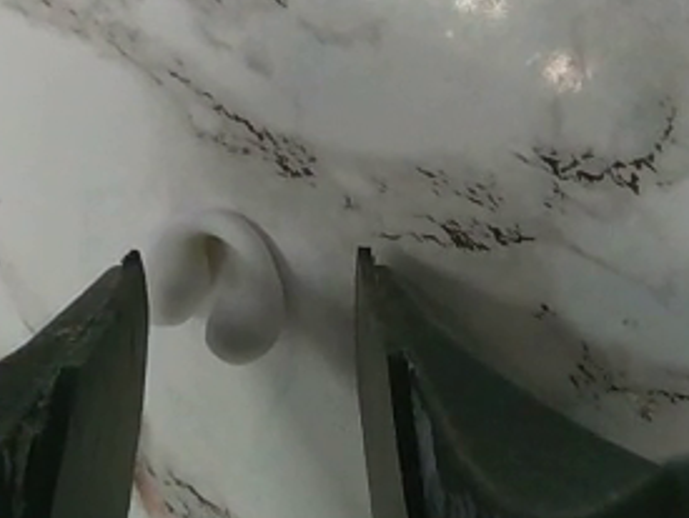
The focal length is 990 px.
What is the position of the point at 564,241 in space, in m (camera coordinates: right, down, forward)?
(0.030, -0.003, 0.136)

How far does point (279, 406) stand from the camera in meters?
0.172

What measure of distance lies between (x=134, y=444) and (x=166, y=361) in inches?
1.98

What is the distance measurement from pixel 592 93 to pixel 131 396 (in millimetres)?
72

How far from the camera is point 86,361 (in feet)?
0.340

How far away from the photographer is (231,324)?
16.6cm

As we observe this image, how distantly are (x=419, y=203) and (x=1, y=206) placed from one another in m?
0.094

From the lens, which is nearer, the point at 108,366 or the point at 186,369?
the point at 108,366

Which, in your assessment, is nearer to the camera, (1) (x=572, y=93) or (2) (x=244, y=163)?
(1) (x=572, y=93)

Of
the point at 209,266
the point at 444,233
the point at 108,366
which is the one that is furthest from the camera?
the point at 209,266

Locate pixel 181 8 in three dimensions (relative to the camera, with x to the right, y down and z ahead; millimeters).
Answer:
(-27, -41, 157)

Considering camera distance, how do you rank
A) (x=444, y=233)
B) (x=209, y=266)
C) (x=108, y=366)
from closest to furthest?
(x=108, y=366)
(x=444, y=233)
(x=209, y=266)

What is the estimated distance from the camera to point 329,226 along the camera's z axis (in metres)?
0.155

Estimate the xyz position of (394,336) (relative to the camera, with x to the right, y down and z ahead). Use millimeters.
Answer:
(5, 8, 112)

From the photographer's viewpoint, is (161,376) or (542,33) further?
(161,376)

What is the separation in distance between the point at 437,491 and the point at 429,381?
0.022 meters

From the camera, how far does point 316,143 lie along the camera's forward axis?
0.152 meters

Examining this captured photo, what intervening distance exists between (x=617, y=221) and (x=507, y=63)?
0.025 m

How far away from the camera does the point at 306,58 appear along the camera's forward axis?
5.82 inches

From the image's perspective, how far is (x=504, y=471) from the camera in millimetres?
77

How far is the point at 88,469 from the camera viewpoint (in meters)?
0.104

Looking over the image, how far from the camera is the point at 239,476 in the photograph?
0.182 meters

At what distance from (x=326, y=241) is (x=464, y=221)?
24mm
